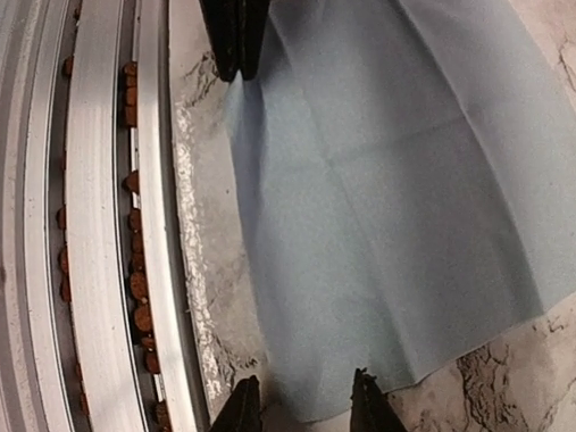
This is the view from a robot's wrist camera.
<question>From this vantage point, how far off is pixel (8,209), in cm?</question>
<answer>12.2 cm</answer>
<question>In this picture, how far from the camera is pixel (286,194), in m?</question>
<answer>0.116 m</answer>
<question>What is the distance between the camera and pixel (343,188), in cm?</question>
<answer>11.6 cm</answer>
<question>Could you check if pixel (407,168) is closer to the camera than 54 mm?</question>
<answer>no</answer>
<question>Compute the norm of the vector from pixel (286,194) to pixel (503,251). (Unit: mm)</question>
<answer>71 mm</answer>
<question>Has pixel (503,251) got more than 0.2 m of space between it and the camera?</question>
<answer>no</answer>
